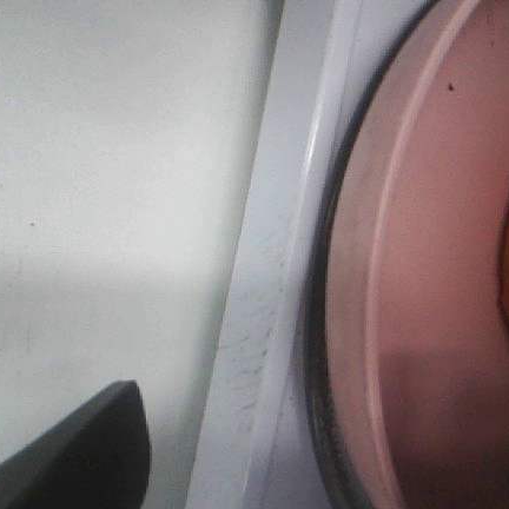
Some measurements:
Along the tool axis, the pink plate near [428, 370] sits beyond the tool tip by 5.6 centimeters.
To reach the pink plate, the hand has to go right.
